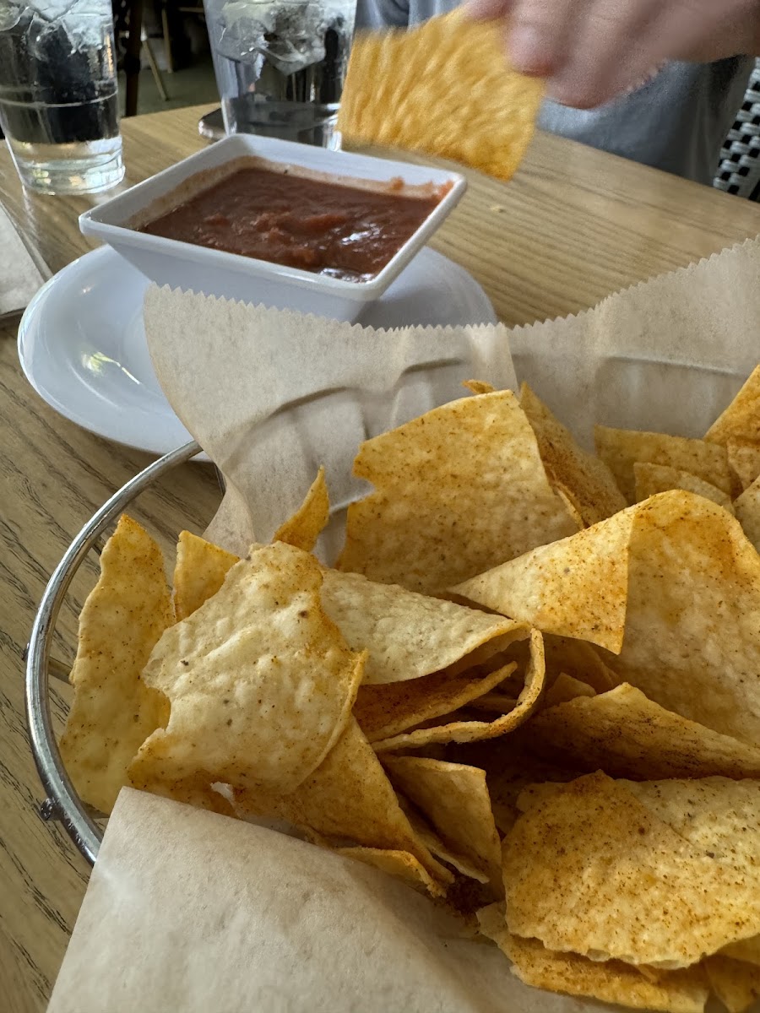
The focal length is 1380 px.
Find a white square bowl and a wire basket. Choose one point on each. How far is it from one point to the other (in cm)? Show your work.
White square bowl: at (255, 270), depth ≈ 47.3 cm
Wire basket: at (39, 662), depth ≈ 32.6 cm
Gap in the image plane ≈ 12.4 cm
Depth gap = 47.3 - 32.6 = 14.7 cm
Straight-line distance = √(gap in the image plane² + depth gap²) = √(12.4² + 14.7²) = 19.2 cm
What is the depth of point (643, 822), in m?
0.32
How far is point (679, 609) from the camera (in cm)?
34.6
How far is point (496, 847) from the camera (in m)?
0.32
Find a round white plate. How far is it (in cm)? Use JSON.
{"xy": [116, 351], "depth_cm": 46.8}
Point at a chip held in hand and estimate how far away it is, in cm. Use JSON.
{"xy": [441, 93], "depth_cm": 47.8}
